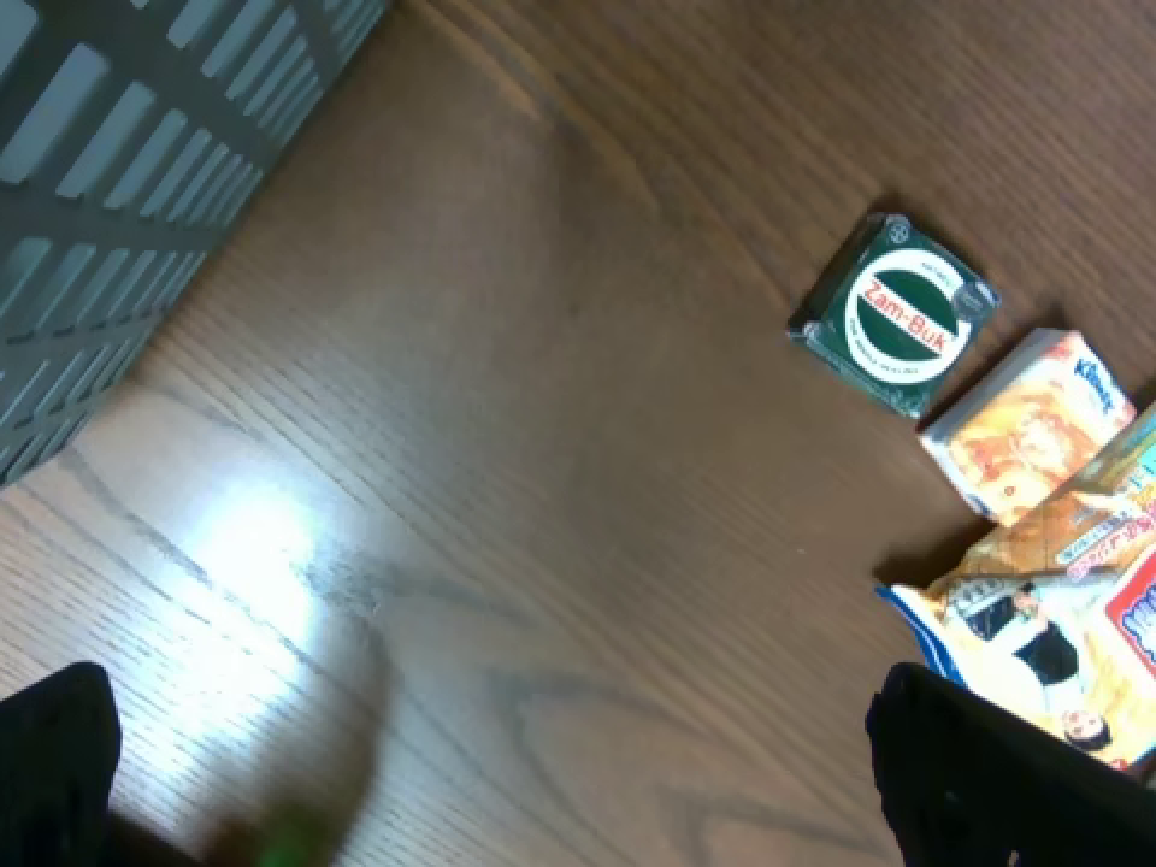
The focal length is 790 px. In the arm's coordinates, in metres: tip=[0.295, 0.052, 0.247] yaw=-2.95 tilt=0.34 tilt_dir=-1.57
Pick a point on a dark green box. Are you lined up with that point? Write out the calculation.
Dark green box: at (892, 316)
Spot straight below the gripper: (446, 440)
Offset right in the image ≈ 0.187 m
Offset up in the image ≈ 0.057 m
Image right, in the arm's axes = (cos(yaw), sin(yaw)) = (cos(-2.95), sin(-2.95)) = (-0.982, -0.190)
Image up, in the arm's axes = (-sin(yaw), cos(yaw)) = (0.190, -0.982)
Move = offset right × image right + offset up × image up = 0.187 × (-0.982, -0.190) + 0.057 × (0.190, -0.982) = (-0.173, -0.092) m
New position = tip + move = (0.295, 0.052) + (-0.173, -0.092) = (0.122, -0.040) m
Distance to move = √((-0.173)² + (-0.092)²) = 0.196 m
Lined up (within 0.02 m)? 0.196 ≥ 0.02, so no
